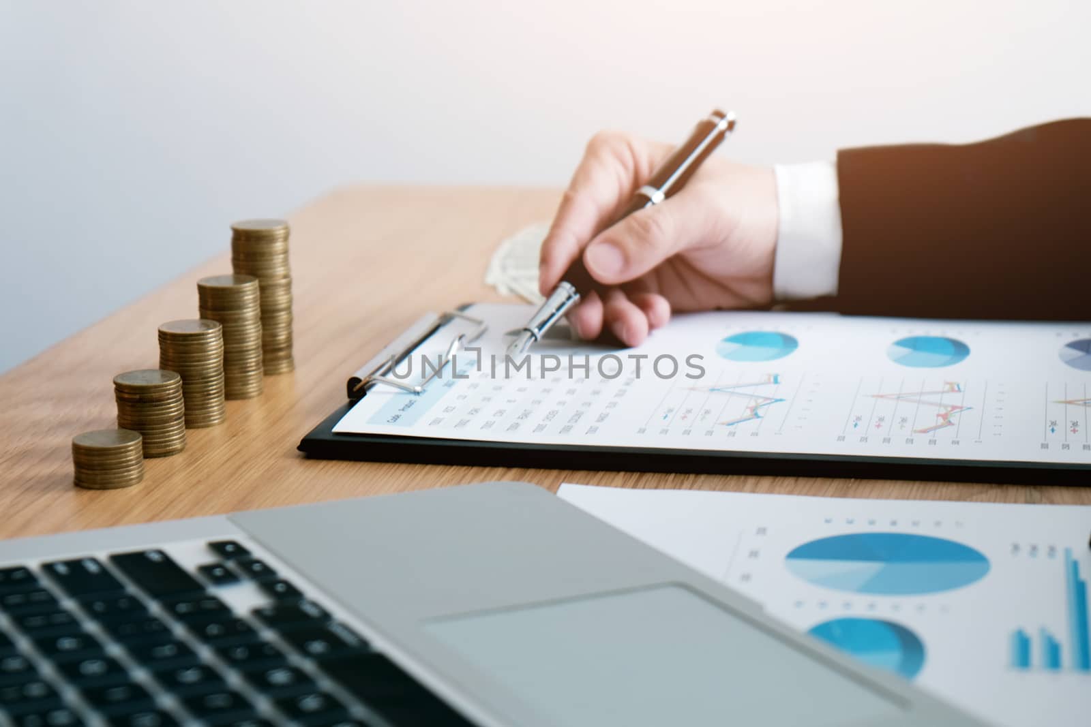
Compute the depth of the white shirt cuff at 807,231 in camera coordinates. ~893 millimetres.
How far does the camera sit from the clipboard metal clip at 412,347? ~775 millimetres.
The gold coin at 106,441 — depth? ~654 millimetres.
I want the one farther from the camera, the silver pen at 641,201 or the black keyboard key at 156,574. The silver pen.
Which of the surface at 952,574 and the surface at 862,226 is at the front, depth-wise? The surface at 952,574.
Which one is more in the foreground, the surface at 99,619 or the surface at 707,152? The surface at 99,619.
